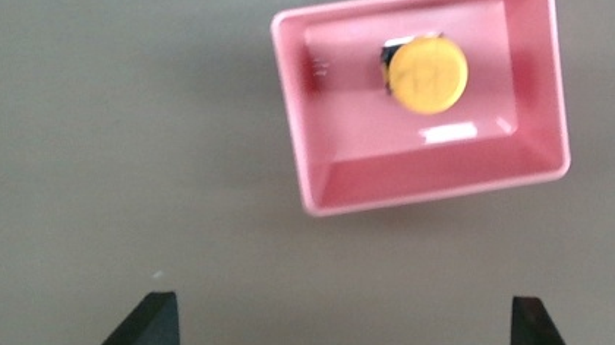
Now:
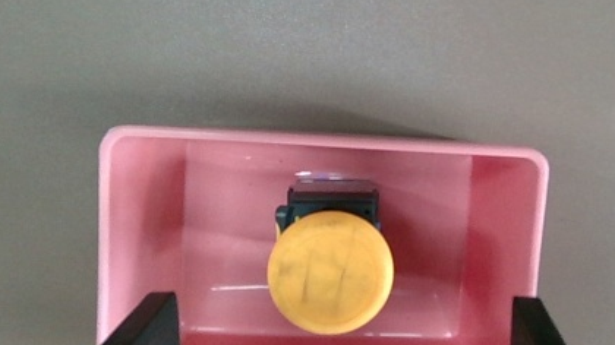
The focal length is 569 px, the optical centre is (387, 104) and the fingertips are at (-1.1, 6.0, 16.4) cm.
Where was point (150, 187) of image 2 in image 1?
[301, 56]
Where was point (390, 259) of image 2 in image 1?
[463, 58]
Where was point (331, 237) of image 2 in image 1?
[424, 50]
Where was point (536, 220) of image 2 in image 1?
[551, 23]
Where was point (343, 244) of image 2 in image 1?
[432, 53]
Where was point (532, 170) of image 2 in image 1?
out of view
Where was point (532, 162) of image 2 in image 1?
out of view
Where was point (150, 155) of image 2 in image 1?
[299, 31]
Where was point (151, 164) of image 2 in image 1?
[301, 38]
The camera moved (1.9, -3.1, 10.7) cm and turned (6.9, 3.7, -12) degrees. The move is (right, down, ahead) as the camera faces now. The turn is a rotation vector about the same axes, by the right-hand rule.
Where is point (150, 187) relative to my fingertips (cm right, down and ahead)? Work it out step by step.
Same point in image 1: (301, 56)
Lens distortion: small
Corrected for the turn = (301, 56) rotated by (-6.9, -3.7, 12) degrees = (269, 103)
Parallax in x = 269 - 150 = 119 px
Pixels from centre = 269 - 387 = -118 px
Depth = (focal length × move right - pixels from centre × move ahead) / parallax = (569 × 1.9 - (-118) × 10.7) / 119 = (1081.1 - (-1262.6)) / 119 = 2343.7 / 119 = 19.7 cm
Right of the camera = (x - centre x) × depth / focal length = (150 - 387) × 19.7 / 569 = -8.2 cm
Down from the camera = (y - centre y) × depth / focal length = (187 - 104) × 19.7 / 569 = 2.9 cm
Offset = (right, down, depth) - fingertips = (-8.2, 2.9, 19.7) - (-1.1, 6.0, 16.4) = (-7.1, -3.1, 3.3) cm
Between the fingers? no
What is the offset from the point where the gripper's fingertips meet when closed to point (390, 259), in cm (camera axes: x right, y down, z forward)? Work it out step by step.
Same point in image 1: (463, 58)
Lens distortion: small
Corrected for the turn = (463, 58) rotated by (-6.9, -3.7, 12) degrees = (427, 139)
Parallax in y = 139 - 259 = -120 px
Pixels from centre = 139 - 104 = 35 px
Depth = (focal length × move down - pixels from centre × move ahead) / parallax = (569 × (-3.1) - 35 × 10.7) / (-120) = (-1763.9 - 374.5) / (-120) = -2138.4 / (-120) = 17.8 cm
Right of the camera = (x - centre x) × depth / focal length = (390 - 387) × 17.8 / 569 = 0.1 cm
Down from the camera = (y - centre y) × depth / focal length = (259 - 104) × 17.8 / 569 = 4.8 cm
Offset = (right, down, depth) - fingertips = (0.1, 4.8, 17.8) - (-1.1, 6.0, 16.4) = (1.2, -1.2, 1.4) cm
Between the fingers? no
